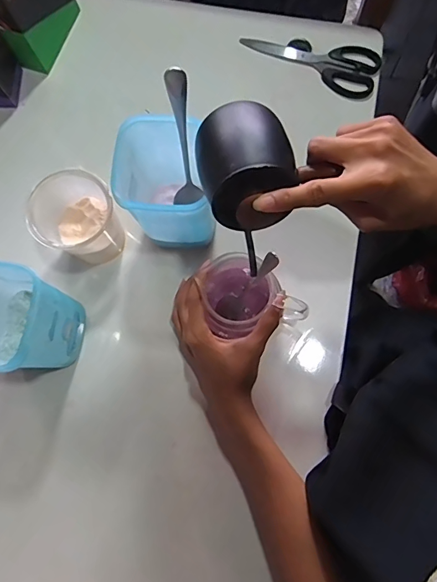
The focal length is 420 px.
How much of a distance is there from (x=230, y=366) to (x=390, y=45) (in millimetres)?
1034

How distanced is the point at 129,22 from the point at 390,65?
80.7 cm

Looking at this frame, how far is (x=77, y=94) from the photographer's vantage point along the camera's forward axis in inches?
23.50

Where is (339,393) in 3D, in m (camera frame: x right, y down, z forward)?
(0.135, 0.115, 0.465)

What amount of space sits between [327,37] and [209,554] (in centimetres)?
66.2

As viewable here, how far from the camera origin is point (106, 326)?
1.686 ft

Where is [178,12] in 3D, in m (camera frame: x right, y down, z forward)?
(-0.055, -0.383, 0.578)

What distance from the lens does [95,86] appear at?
0.60 m

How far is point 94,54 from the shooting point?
577 mm

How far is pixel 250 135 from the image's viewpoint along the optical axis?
0.33 m

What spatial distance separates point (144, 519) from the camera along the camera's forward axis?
0.47 m

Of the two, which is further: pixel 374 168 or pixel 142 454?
pixel 142 454

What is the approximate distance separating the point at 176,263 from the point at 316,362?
20.9cm

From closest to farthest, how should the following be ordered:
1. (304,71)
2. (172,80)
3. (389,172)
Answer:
(389,172) → (172,80) → (304,71)

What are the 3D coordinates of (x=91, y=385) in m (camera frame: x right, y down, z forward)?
(-0.150, 0.111, 0.502)

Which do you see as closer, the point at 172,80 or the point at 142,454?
the point at 172,80

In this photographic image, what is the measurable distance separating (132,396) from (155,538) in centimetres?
15.5

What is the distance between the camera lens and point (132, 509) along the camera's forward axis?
0.47 m

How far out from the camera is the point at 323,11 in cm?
76.8

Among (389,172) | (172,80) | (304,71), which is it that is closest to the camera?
(389,172)

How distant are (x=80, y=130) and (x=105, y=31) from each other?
13.5 centimetres

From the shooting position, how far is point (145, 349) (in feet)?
1.67

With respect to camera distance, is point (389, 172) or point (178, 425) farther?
point (178, 425)
